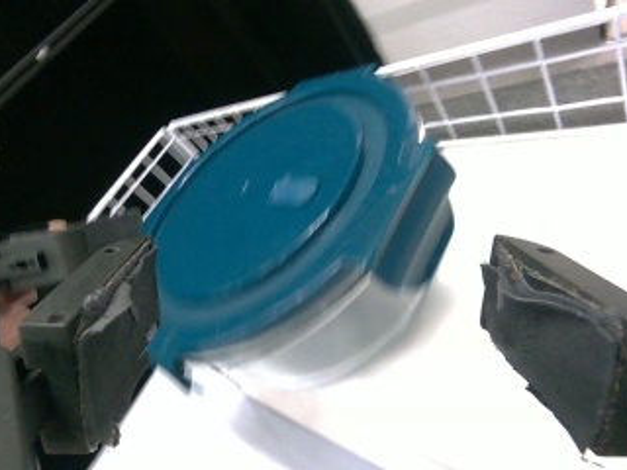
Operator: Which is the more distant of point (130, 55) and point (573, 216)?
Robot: point (130, 55)
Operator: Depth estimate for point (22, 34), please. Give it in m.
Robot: approximately 0.802 m
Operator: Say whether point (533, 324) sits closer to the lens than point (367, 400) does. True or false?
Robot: true
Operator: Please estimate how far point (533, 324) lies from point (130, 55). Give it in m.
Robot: approximately 1.064 m
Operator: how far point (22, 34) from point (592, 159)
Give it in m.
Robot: approximately 0.983 m
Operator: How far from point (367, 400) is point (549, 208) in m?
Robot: approximately 0.244 m
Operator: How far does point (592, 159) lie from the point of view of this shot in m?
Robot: approximately 0.419 m
